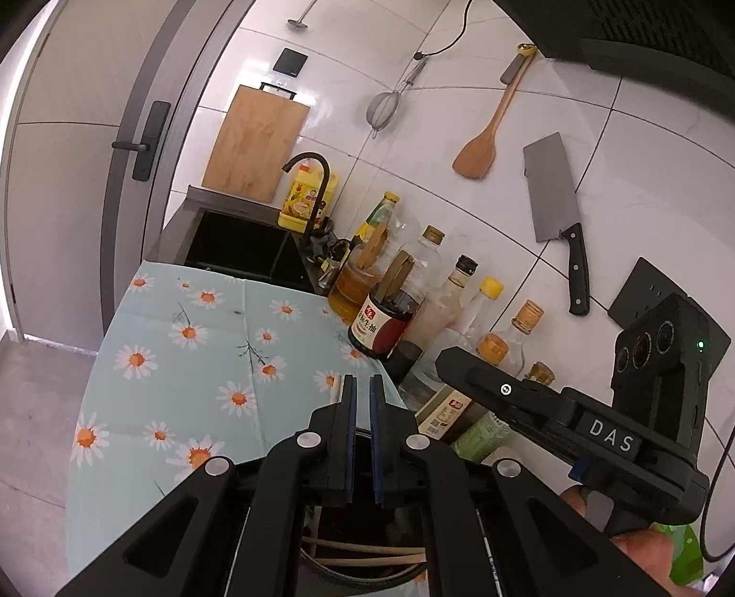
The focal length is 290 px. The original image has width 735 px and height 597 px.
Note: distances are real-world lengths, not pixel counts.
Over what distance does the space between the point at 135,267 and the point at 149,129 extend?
53.0 centimetres

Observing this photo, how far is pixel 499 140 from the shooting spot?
0.47 m

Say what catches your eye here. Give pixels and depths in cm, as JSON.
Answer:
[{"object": "cutting board", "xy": [253, 141], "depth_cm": 80.1}, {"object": "black sink", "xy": [245, 251], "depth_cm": 92.9}]

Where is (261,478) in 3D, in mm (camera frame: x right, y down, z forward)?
(-27, 46, 61)

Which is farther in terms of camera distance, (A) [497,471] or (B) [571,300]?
(B) [571,300]

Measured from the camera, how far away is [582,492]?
104 mm

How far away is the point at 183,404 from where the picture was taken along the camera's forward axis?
0.28 metres

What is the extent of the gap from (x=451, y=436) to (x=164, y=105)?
3.807ft

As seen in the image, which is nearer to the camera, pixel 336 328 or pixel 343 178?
pixel 336 328

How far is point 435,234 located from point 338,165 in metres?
0.66

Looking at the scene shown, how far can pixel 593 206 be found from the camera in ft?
1.02

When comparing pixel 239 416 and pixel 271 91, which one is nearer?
pixel 239 416

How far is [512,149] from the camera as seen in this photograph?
1.457ft

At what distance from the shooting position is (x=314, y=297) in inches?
25.41

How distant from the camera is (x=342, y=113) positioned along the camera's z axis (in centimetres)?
86.6

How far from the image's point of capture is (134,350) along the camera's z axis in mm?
294

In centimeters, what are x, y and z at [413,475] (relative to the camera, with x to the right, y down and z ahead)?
(1.3, 4.8, 6.9)

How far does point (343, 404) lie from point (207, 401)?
0.941ft
